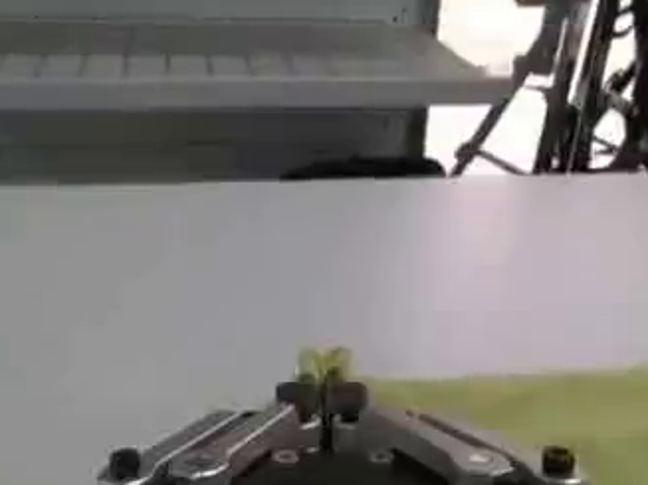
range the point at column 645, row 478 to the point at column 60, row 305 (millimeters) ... 239
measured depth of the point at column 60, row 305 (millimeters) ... 286
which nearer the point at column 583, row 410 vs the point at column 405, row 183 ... point at column 583, row 410
